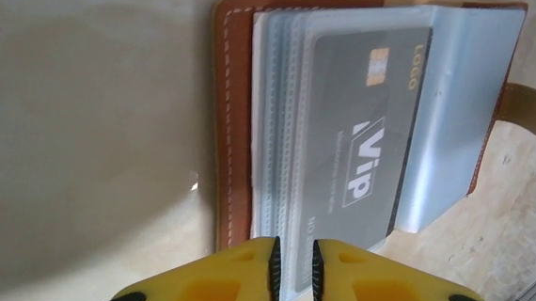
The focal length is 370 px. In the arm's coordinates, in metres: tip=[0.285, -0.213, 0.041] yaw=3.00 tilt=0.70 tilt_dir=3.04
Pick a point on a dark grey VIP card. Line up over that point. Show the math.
Dark grey VIP card: at (367, 74)
Where the gripper would land: (258, 221)
Gap right in the picture ≈ 0.038 m
Gap up in the picture ≈ 0.037 m
Picture right, in the arm's axes = (cos(yaw), sin(yaw)) = (cos(3.00), sin(3.00)) = (-0.990, 0.141)
Picture up, in the arm's axes = (-sin(yaw), cos(yaw)) = (-0.141, -0.990)
Move = gap right * picture right + gap up * picture up = 0.038 * (-0.990, 0.141) + 0.037 * (-0.141, -0.990) = (-0.043, -0.031) m
Goal = tip + move = (0.285, -0.213) + (-0.043, -0.031) = (0.242, -0.244) m
Distance to move = sqrt((-0.043)^2 + (-0.031)^2) = 0.053 m
Lined up already (within 0.02 m)? 0.053 >= 0.02, so no
